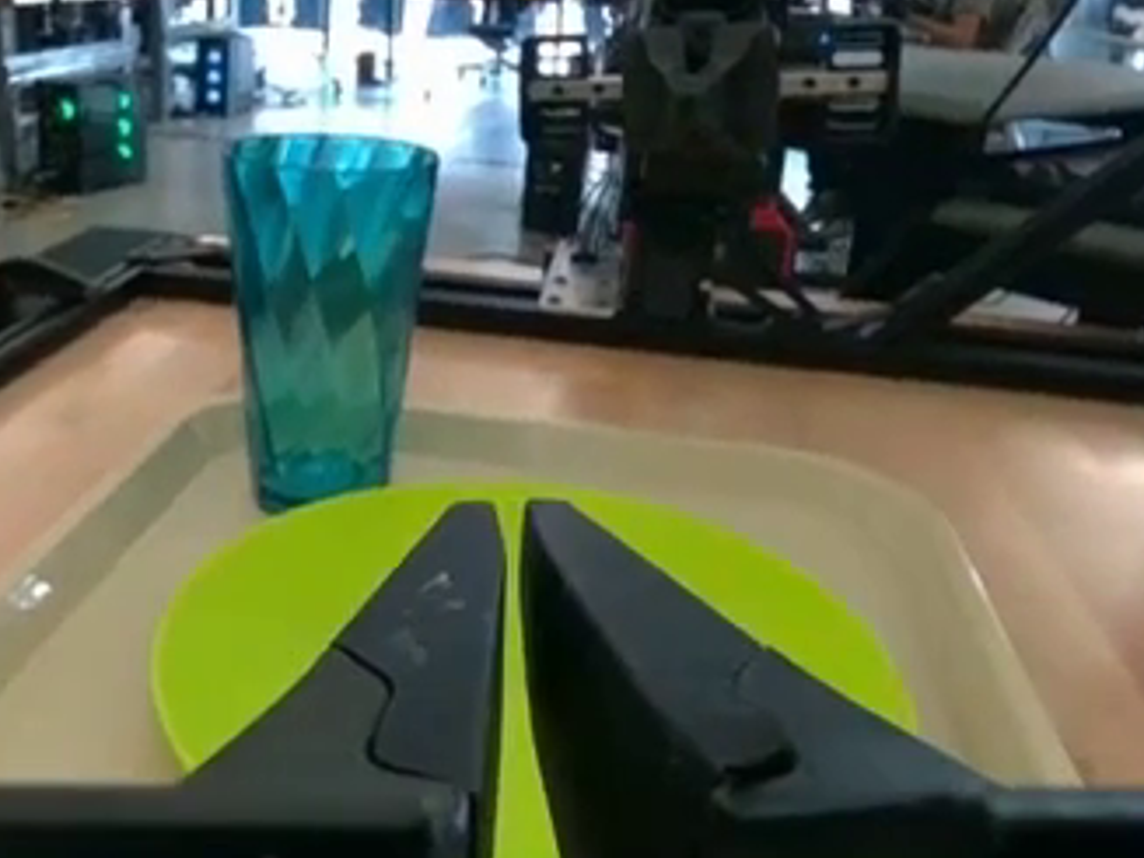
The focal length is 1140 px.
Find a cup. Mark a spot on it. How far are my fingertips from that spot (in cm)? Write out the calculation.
Where the fingertips would meet: pixel (512, 566), depth ~ 11.0 cm
Cup: pixel (334, 194), depth ~ 45.7 cm
Ahead = object depth - fingertip depth = 45.7 - 11.0 = 34.7 cm
Right of the fingertips ~ -4.0 cm
Down from the fingertips ~ -8.9 cm
Straight-line distance = sqrt(ahead**2 + right**2 + down**2) = sqrt(34.7**2 + (-4.0)**2 + (-8.9)**2) = 36.0 cm
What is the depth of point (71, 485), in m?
0.53
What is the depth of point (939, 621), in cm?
42.0
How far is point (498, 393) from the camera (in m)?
0.66
